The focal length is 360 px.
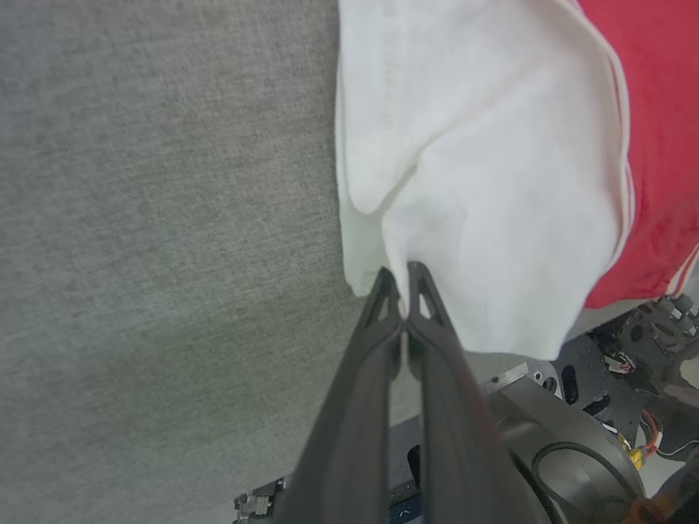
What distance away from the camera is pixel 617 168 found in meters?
0.128

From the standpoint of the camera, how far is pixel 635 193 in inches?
5.22

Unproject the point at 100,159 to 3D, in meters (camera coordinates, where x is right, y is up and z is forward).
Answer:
(-0.066, 0.027, 0.100)

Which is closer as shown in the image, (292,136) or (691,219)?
(292,136)

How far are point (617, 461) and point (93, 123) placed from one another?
420 mm

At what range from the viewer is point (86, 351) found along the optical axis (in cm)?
11.4

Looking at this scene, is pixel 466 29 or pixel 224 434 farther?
pixel 224 434

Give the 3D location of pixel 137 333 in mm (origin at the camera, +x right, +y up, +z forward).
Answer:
(-65, -22, 116)

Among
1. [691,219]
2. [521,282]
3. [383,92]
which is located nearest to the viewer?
[383,92]

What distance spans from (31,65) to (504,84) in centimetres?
13.4

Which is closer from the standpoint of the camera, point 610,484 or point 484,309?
point 484,309

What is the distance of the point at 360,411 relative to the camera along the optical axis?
2.52 inches

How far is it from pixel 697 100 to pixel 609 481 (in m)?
0.313

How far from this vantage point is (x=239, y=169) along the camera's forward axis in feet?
0.357

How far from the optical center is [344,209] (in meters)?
0.117

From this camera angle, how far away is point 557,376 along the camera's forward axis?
1.387ft

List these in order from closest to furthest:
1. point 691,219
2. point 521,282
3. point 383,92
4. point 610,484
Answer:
point 383,92, point 521,282, point 691,219, point 610,484

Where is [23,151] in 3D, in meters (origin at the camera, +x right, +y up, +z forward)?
(-0.083, 0.028, 0.095)

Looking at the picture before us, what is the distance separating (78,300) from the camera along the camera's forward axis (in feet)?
0.357

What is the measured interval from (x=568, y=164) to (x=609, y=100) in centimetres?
2.8

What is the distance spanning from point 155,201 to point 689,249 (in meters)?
0.230

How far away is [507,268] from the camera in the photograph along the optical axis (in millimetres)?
125

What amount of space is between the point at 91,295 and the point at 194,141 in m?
0.054
